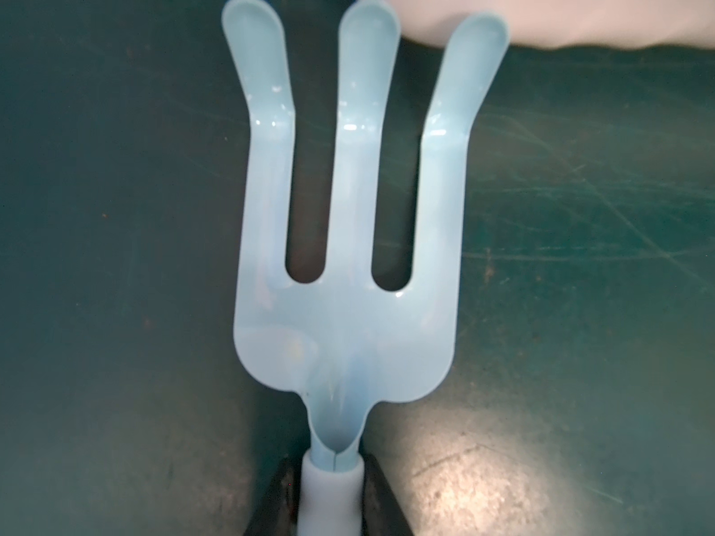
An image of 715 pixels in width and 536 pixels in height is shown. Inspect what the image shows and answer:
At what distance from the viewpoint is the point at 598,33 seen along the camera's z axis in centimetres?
9.7

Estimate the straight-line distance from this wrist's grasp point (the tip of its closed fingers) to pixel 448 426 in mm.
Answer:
38

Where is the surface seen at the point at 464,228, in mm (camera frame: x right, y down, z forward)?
(33, -12, 100)

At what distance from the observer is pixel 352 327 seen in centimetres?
9.0

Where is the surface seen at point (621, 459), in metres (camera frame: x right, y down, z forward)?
(0.083, 0.057, 0.101)

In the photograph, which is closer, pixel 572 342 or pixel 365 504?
pixel 365 504

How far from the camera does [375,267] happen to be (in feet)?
0.312

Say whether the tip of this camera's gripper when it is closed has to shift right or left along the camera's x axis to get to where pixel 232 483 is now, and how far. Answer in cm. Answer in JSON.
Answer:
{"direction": "left", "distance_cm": 3.1}

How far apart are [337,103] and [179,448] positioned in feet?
0.372

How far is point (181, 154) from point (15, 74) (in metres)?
0.059

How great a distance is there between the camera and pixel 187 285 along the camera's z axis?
9.2 centimetres

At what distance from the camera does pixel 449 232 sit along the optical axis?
0.095 m

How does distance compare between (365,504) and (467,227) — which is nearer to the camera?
(365,504)

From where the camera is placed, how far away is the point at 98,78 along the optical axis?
0.091 meters

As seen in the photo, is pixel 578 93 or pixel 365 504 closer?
pixel 365 504

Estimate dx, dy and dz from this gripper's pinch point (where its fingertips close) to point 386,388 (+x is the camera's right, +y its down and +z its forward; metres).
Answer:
(0.017, -0.021, -0.003)

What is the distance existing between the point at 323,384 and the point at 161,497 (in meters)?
0.065

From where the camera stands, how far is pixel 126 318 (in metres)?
0.090

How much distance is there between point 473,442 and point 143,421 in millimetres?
106

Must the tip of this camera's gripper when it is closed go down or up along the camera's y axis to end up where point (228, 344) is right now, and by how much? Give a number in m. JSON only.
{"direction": "up", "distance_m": 0.032}

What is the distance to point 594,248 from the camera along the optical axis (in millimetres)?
102

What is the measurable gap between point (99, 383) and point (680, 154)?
7.70 inches

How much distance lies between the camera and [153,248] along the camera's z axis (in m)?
0.091

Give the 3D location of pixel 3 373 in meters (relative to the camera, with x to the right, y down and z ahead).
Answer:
(-0.116, 0.032, 0.086)
